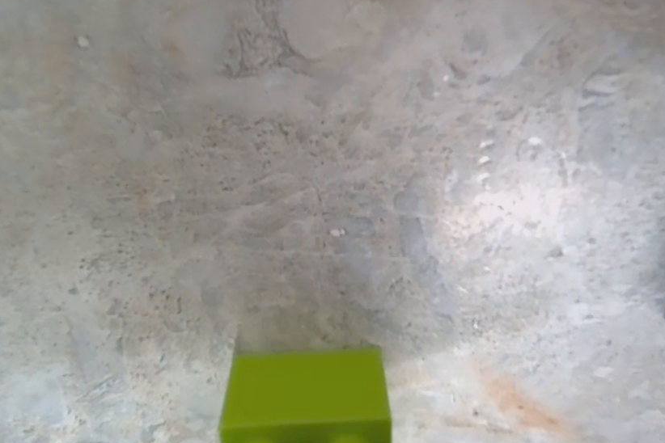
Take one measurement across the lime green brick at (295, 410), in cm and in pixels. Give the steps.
Actual span ≈ 2.9 cm
Edges: (221, 414), (389, 405)
Apparent span = √((389 - 221)² + (414 - 405)²) = 168 px
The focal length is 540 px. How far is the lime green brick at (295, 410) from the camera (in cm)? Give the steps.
Depth = focal length · actual span / apparent span = 540 · 2.9 / 168 = 9.3 cm
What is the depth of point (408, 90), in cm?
9.0
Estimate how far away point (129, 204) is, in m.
0.10
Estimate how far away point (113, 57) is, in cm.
8.7
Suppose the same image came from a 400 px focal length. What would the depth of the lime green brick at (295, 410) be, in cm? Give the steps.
Depth = focal length · actual span / apparent span = 400 · 2.9 / 168 = 6.9 cm
